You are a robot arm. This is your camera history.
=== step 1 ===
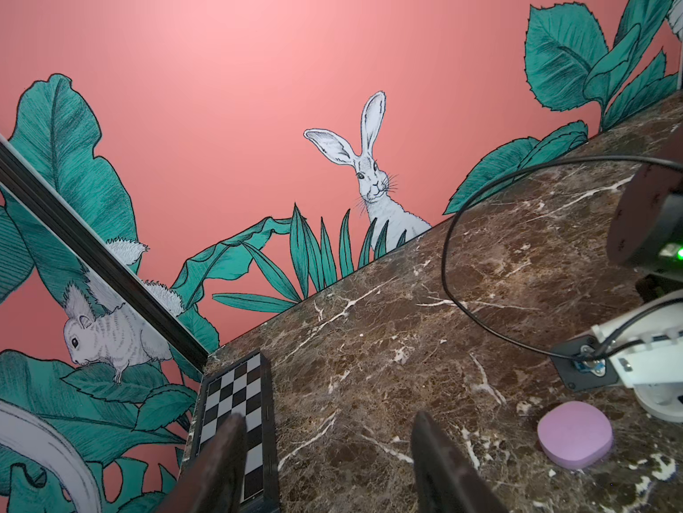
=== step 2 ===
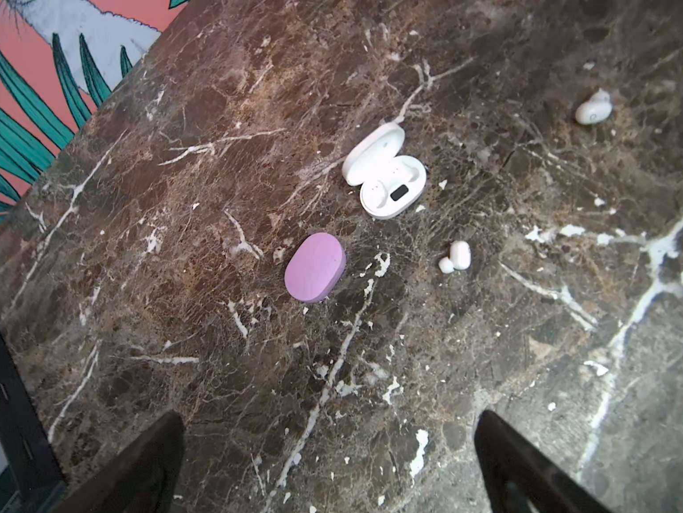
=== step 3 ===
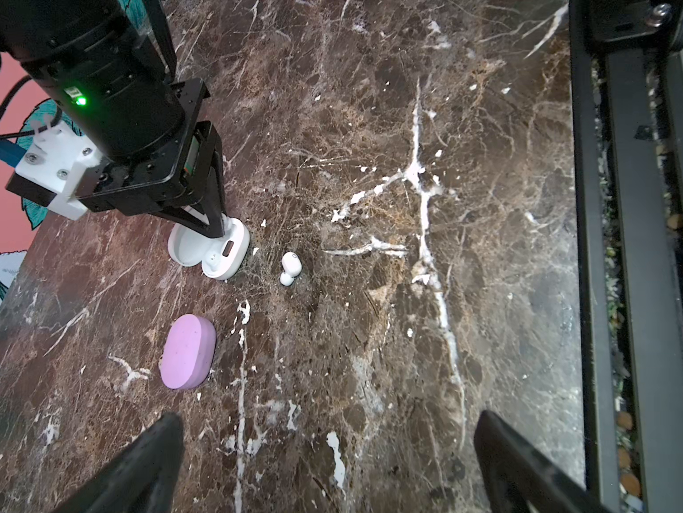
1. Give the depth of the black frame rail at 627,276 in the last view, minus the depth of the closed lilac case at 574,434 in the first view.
-3.4in.
